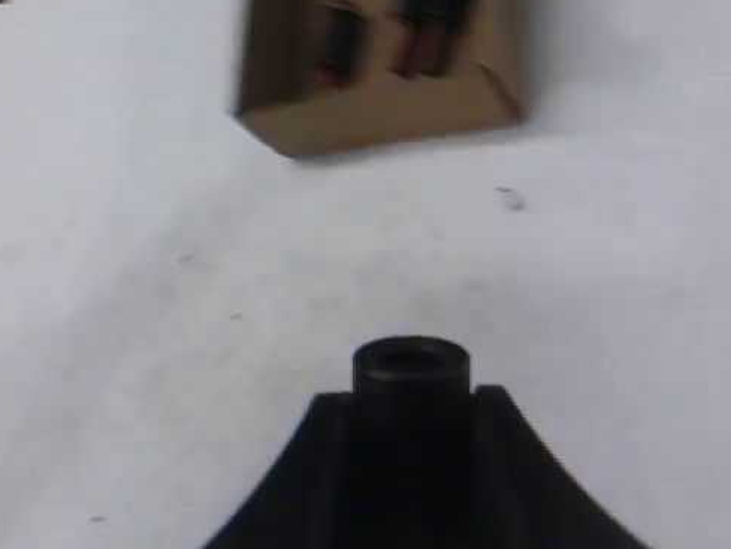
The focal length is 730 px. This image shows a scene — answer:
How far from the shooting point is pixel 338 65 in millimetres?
445

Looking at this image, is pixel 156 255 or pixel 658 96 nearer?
pixel 658 96

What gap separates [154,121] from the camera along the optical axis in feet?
1.843

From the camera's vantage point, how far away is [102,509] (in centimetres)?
48.0

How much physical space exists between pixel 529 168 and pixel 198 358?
0.241 m

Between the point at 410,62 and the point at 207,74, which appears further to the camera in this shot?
the point at 207,74

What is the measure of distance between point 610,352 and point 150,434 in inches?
11.65

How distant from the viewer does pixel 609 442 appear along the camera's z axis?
0.311 metres

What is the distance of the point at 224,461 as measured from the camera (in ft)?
1.430

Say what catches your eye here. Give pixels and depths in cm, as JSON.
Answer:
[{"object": "sleeve", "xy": [410, 480], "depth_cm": 10.2}]

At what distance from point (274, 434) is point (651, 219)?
0.233 metres

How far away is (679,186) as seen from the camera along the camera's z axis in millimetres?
325

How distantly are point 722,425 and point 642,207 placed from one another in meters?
0.102

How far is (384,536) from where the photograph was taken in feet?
0.343

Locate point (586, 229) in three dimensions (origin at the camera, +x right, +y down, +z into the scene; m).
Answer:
(0.106, -0.021, 0.346)

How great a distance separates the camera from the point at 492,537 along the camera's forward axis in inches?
3.18

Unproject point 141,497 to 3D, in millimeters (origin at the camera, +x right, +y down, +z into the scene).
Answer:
(-135, 134, 465)
